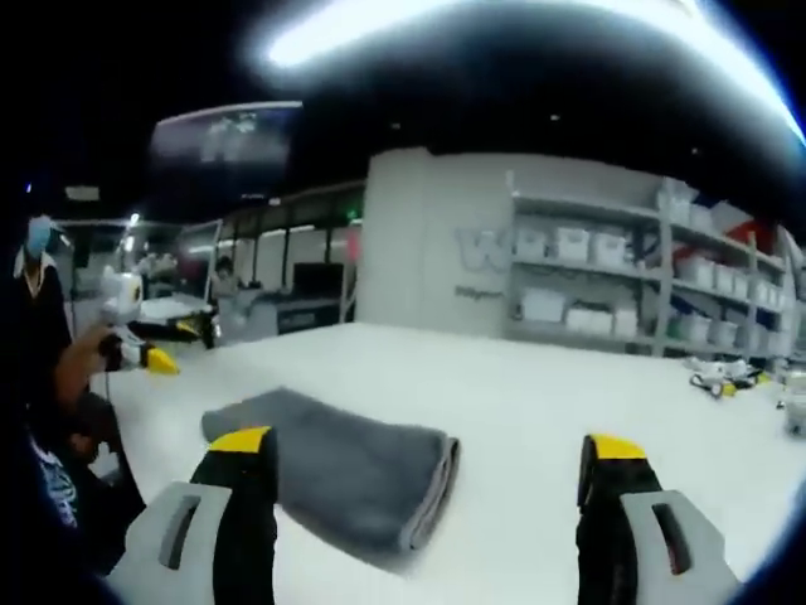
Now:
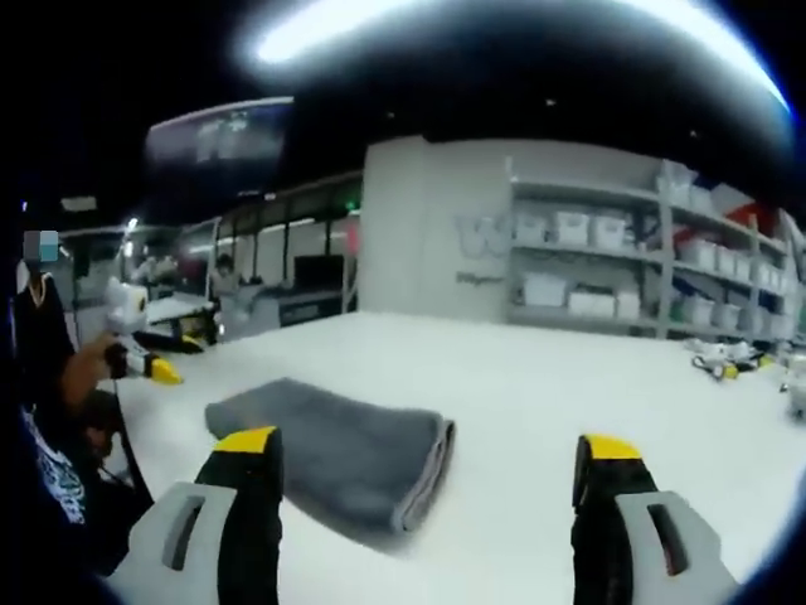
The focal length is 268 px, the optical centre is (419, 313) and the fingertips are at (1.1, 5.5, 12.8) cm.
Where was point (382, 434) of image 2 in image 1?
[385, 451]
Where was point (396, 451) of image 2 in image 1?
[399, 469]
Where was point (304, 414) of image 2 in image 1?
[303, 426]
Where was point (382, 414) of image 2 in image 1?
[384, 429]
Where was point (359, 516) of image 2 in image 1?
[365, 536]
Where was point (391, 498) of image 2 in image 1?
[398, 519]
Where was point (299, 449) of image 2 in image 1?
[298, 463]
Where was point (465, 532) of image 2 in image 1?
[471, 551]
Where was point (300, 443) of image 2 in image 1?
[299, 457]
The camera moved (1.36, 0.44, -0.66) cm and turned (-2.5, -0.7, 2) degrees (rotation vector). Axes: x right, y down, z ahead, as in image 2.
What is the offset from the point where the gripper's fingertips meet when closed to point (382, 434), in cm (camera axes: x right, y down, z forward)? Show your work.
In image 1: (385, 451)
Lens distortion: small
Corrected for the turn = (385, 451) rotated by (2.5, 0.7, -2) degrees = (394, 437)
Shift in x = 394 - 382 = 12 px
Pixels from centre = 394 - 419 = -25 px
Depth = (focal length * move right - pixels from centre * move ahead) / shift = (268 * 1.36 - (-25) * (-0.66)) / 12 = (364.48 - 16.5) / 12 = 347.98 / 12 = 29.0 cm
Right of the camera: about -4.4 cm
Down from the camera: about 14.2 cm
Offset = (right, down, depth) - fingertips = (-4.4, 14.2, 29.0) - (1.1, 5.5, 12.8) = (-5.5, 8.7, 16.2) cm
Would the fingertips close on that exact spot? no
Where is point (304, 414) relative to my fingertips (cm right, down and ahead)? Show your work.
In image 1: (303, 426)
Lens distortion: too large to triangulate
Estimated depth: about 31.6 cm
Right of the camera: about -15.4 cm
Down from the camera: about 13.4 cm
Offset = (right, down, depth) - fingertips = (-15.4, 13.4, 31.6) - (1.1, 5.5, 12.8) = (-16.5, 7.9, 18.8) cm
Would the fingertips close on that exact spot? no
